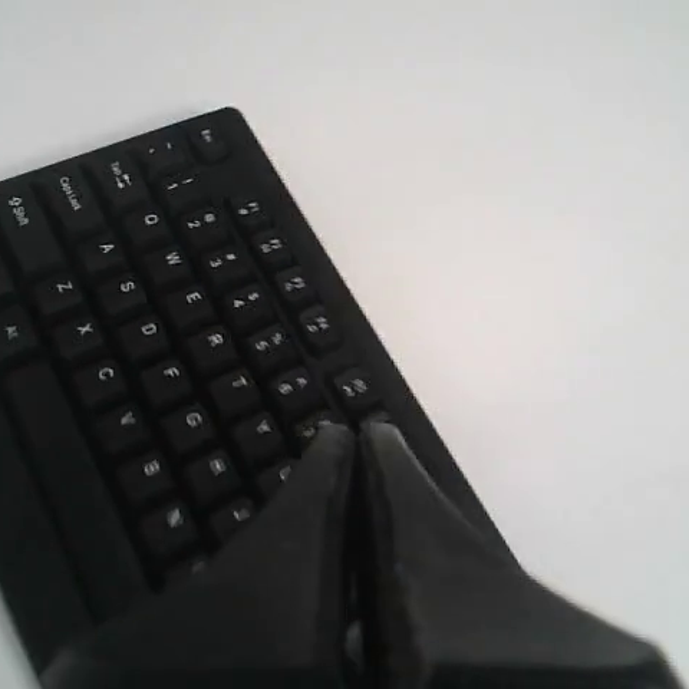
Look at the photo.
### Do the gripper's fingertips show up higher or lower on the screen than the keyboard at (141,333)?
lower

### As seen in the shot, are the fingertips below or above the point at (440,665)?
above

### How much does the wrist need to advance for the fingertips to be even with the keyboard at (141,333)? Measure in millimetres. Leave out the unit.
130

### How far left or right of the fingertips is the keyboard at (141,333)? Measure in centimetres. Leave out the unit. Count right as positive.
-7.2

